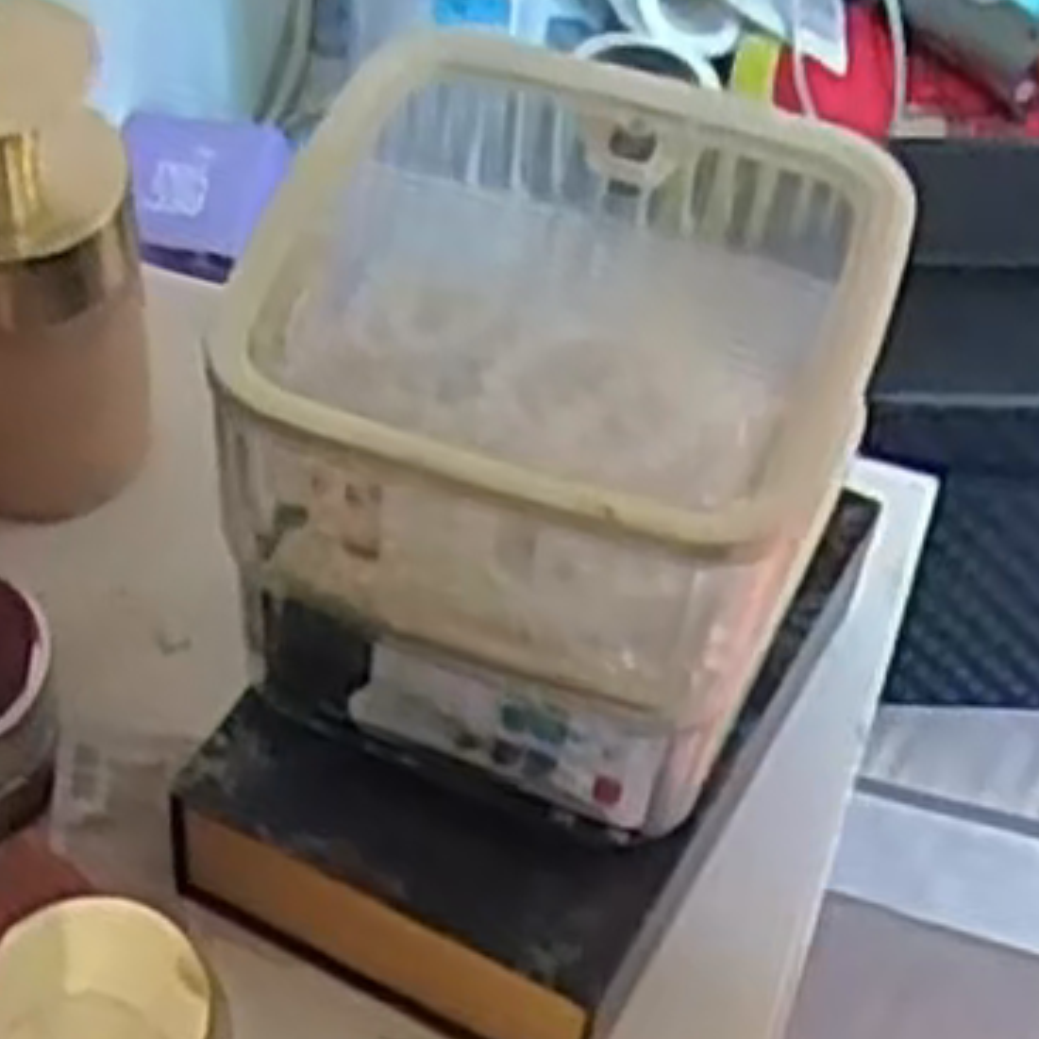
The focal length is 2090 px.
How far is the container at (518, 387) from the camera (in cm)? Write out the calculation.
Edge pixels: (666, 77), (386, 738)
Actual size ≈ 18.4 cm
Size in the image = sqrt((666 - 386)^2 + (738 - 77)^2) = 718 px
Distance = focal length * actual size / size in the image = 2090 * 18.4 / 718 = 53.6 cm
